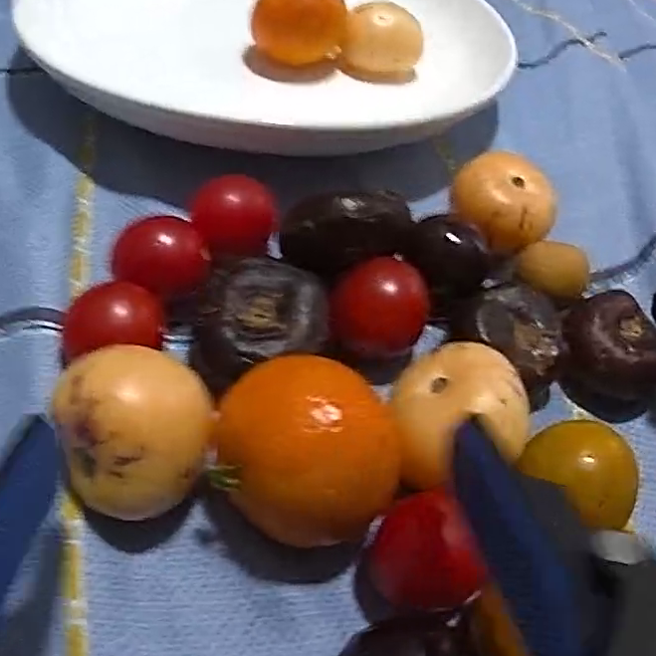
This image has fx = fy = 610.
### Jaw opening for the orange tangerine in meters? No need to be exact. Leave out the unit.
0.04

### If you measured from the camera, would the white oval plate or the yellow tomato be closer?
yellow tomato

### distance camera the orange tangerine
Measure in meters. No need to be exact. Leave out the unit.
0.12

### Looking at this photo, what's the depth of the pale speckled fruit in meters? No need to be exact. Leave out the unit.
0.13

